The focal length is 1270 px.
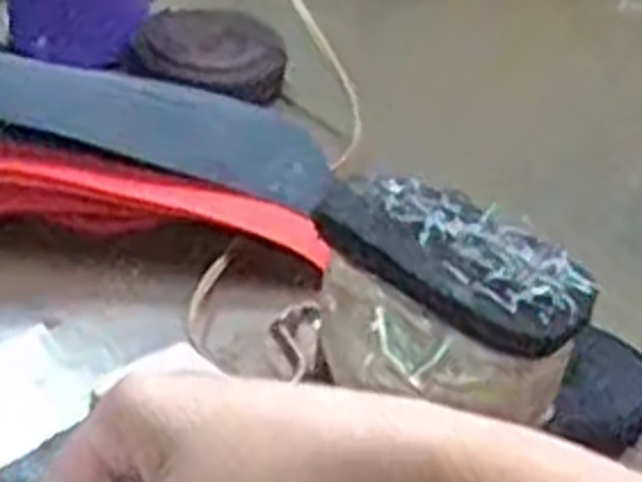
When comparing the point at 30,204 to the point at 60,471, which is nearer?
the point at 60,471

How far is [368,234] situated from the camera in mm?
445

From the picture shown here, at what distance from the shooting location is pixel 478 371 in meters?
0.436

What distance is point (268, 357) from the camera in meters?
0.535

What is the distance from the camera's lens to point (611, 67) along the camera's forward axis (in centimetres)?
129.5

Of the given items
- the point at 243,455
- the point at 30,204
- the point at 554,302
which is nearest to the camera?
the point at 243,455

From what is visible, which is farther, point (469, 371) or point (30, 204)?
point (30, 204)

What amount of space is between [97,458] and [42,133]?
0.264m

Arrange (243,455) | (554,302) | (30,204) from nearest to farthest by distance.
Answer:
(243,455) → (554,302) → (30,204)

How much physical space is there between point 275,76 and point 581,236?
0.665 ft

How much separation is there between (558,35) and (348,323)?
3.061 feet

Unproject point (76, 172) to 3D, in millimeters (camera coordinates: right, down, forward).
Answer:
(-115, -32, 594)

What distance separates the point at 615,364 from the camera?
0.555 metres

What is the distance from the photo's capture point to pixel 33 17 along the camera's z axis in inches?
30.21

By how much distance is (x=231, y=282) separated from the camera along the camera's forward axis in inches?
24.15

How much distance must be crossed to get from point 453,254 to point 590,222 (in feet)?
1.050

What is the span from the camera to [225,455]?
13.82 inches

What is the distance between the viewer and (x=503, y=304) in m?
0.418

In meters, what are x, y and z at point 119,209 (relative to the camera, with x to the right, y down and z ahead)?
(-0.095, -0.015, 0.593)

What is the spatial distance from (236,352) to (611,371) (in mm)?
161

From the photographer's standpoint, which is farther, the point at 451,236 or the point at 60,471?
the point at 451,236

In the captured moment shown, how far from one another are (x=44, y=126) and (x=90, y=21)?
0.196 metres

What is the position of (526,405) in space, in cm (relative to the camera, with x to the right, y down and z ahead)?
(6.9, 5.5, 43.3)
